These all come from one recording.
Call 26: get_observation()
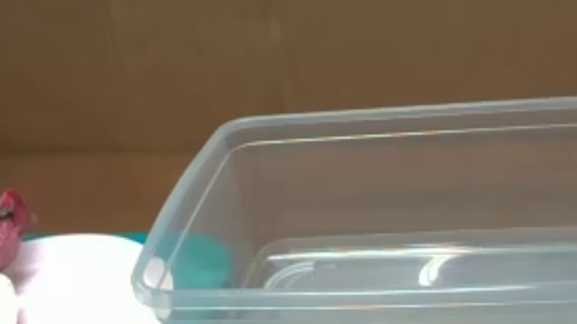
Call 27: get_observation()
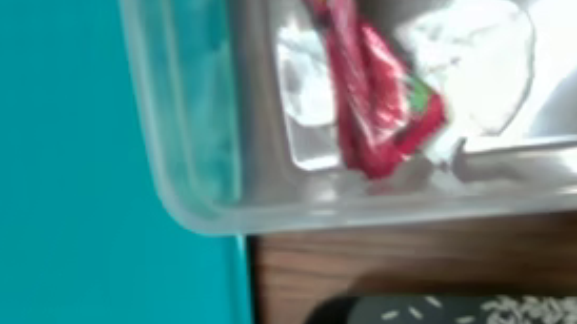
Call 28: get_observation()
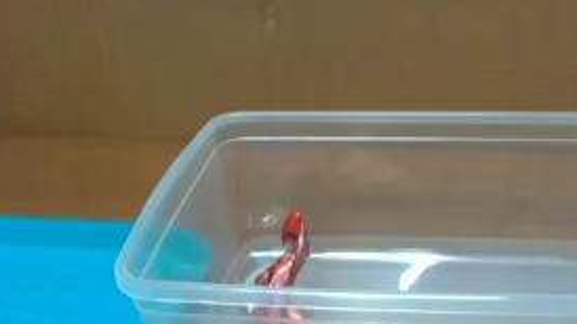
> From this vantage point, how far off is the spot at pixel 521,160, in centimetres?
41.3
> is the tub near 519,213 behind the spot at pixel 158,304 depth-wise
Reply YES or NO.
YES
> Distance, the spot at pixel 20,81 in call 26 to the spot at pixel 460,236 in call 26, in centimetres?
46.5
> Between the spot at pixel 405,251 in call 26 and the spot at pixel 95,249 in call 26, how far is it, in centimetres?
21.2
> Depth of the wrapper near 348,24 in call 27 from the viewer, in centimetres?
24.5
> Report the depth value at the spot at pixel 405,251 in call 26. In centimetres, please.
45.2
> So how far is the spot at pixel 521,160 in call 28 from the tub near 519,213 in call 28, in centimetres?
3.9
